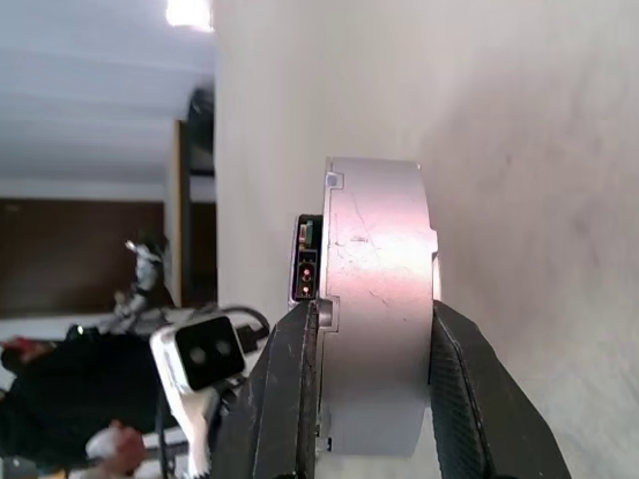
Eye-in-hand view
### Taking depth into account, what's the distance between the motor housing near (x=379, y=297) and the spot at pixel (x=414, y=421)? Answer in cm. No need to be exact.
3 cm

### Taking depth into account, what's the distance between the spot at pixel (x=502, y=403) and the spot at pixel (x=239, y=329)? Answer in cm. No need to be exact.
24 cm

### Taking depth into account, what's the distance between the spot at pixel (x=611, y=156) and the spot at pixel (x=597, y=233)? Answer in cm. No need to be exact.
2 cm

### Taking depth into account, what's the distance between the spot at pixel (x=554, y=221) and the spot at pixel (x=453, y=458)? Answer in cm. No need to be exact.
9 cm

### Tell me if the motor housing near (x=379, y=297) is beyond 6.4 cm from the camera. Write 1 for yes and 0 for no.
1

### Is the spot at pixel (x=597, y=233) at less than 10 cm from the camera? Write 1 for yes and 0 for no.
0

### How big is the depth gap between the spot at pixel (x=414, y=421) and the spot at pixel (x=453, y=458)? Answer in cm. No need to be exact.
2 cm

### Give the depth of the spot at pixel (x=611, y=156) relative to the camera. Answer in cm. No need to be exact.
12 cm

